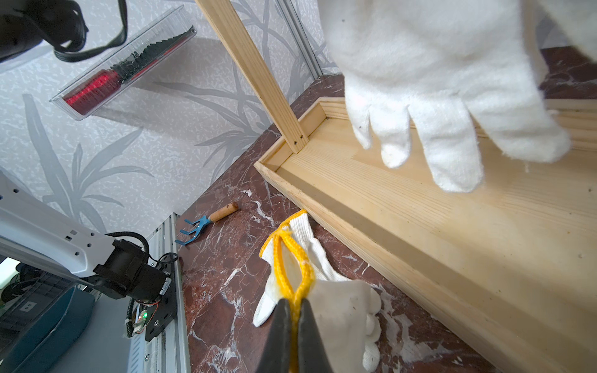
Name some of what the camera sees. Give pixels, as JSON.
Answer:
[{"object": "glove", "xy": [342, 301]}]

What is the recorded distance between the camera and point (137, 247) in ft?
1.45

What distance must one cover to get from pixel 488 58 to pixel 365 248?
0.17 m

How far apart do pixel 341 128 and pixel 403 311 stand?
36.0cm

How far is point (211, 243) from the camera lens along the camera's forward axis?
1.630ft

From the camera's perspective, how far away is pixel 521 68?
0.11 m

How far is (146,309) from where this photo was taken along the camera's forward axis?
1.477ft

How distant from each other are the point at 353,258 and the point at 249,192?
13.04 inches

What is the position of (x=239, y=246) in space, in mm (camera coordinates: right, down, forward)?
(-107, 113, 435)

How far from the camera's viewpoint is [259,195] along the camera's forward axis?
1.685 ft

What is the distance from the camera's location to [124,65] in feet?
1.64

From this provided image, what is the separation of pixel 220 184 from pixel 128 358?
42.7cm

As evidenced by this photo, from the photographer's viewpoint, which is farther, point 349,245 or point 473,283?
point 349,245

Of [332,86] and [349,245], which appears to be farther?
[332,86]

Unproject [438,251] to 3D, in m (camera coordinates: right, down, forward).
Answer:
(0.163, 0.066, 0.233)

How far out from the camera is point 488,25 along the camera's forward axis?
104 mm

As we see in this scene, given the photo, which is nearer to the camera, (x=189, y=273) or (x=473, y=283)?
(x=473, y=283)

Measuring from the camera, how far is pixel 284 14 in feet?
2.30
